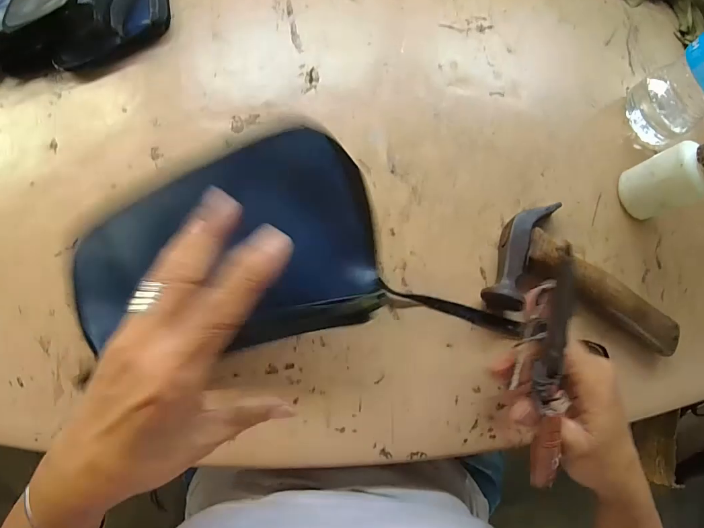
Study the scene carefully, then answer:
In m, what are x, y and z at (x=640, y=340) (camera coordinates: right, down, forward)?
(0.254, 0.056, 0.289)

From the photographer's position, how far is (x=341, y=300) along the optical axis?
8.42 inches

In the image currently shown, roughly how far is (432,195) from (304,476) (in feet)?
0.79

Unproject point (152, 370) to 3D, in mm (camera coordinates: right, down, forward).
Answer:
(-77, 41, 144)

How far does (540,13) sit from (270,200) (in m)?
0.34

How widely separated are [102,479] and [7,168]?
311mm

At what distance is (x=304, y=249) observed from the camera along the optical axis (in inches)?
8.62

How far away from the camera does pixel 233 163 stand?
0.745 ft

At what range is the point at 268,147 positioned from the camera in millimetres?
223

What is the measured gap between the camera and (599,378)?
186 mm

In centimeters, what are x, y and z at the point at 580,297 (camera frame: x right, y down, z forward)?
(17.8, 2.1, 28.4)

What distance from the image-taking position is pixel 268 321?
22.5 cm

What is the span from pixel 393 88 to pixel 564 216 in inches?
6.68

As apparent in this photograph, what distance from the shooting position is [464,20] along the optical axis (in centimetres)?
32.3

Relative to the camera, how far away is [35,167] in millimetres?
277

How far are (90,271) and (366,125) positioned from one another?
0.23 meters

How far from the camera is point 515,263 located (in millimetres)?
274
